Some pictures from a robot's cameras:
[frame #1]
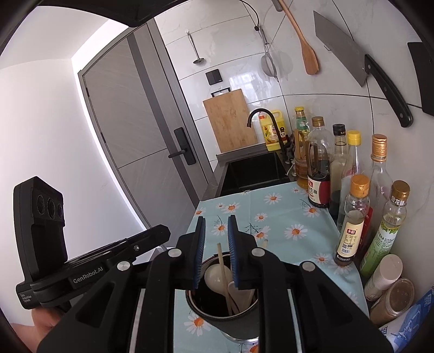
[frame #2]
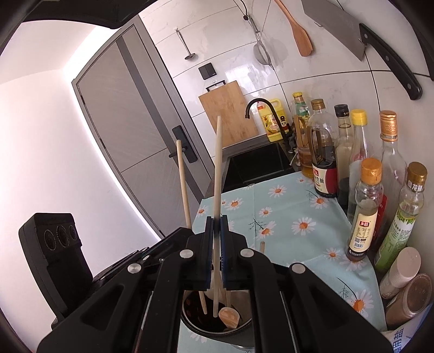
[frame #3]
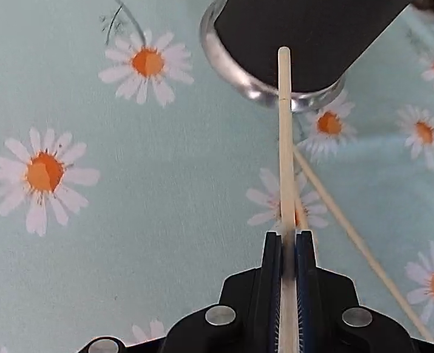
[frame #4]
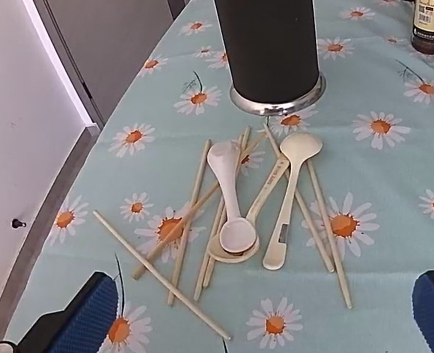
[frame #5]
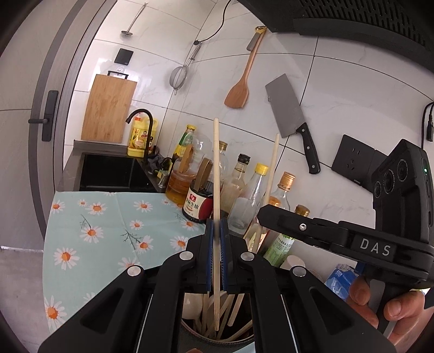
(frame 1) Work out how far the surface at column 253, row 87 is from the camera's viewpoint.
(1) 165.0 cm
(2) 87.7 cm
2
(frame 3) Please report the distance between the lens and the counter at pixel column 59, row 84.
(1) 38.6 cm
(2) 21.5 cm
2
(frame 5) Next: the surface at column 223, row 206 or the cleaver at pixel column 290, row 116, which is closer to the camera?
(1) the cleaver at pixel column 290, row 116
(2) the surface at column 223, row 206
1
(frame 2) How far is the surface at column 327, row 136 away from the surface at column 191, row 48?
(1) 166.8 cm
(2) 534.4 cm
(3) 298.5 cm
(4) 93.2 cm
4
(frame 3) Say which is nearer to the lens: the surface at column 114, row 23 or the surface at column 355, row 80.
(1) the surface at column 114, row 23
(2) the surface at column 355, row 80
1
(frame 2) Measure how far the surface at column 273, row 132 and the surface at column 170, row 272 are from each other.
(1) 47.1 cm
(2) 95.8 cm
2
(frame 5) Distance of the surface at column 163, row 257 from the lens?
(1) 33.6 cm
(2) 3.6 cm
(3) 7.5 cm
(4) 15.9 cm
1
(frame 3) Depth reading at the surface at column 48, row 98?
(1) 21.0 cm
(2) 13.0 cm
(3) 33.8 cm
1
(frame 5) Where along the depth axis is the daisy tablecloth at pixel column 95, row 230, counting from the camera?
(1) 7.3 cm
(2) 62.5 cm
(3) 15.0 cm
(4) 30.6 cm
4
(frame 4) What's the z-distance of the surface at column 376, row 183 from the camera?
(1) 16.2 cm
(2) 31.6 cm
2
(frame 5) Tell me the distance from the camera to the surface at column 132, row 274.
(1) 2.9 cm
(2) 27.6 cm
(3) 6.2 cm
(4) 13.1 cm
3
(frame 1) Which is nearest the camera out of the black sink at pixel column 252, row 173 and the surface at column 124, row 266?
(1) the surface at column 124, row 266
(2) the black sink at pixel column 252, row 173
1
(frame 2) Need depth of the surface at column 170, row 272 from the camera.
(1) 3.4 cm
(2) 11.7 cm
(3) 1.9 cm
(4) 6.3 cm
4
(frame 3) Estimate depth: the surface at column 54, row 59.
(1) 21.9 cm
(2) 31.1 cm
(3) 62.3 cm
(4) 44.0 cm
1
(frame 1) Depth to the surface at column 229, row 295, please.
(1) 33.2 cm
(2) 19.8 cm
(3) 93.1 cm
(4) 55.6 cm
2
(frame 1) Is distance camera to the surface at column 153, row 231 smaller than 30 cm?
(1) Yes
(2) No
1
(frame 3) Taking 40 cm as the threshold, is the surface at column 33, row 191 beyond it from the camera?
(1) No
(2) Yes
1
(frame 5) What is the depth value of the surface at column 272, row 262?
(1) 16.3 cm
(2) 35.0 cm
2
